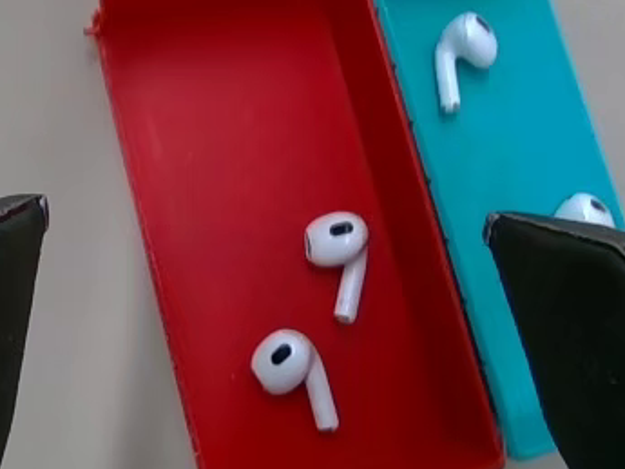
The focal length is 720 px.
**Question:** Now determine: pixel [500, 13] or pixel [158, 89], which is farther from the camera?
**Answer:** pixel [500, 13]

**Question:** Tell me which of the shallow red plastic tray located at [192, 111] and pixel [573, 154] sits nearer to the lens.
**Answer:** the shallow red plastic tray located at [192, 111]

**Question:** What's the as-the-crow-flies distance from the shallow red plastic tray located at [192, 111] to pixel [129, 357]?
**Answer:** 7.3 cm

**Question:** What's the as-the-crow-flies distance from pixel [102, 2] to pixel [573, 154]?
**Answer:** 15.4 cm

